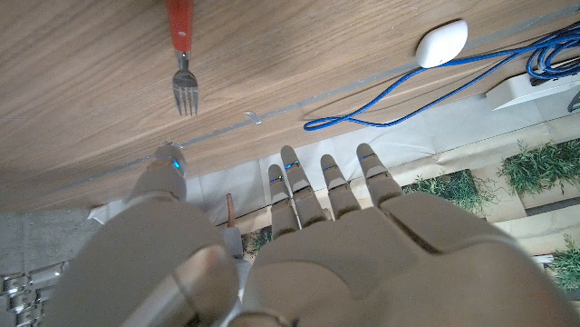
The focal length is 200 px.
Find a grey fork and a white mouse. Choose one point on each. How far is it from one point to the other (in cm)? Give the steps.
Grey fork: pixel (186, 92), depth ≈ 23.7 cm
White mouse: pixel (439, 46), depth ≈ 23.4 cm
Gap in the image plane ≈ 30.0 cm
Depth gap = 23.7 - 23.4 = 0.3 cm
Distance = sqrt(gap in the image plane^2 + depth gap^2) = sqrt(30.0^2 + 0.3^2) = 30.0 cm
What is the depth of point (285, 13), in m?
0.17
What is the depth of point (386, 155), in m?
0.57
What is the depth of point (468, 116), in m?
0.53
